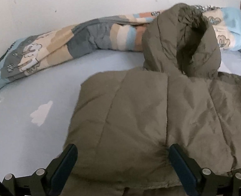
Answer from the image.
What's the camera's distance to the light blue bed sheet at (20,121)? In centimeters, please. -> 28.0 centimeters
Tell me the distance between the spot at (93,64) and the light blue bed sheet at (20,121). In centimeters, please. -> 30.1 centimeters
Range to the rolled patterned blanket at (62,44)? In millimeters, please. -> 454 millimeters
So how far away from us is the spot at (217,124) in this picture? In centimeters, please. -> 13.3 centimeters
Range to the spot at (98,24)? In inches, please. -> 17.2 inches
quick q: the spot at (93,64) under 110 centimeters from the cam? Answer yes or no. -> Yes
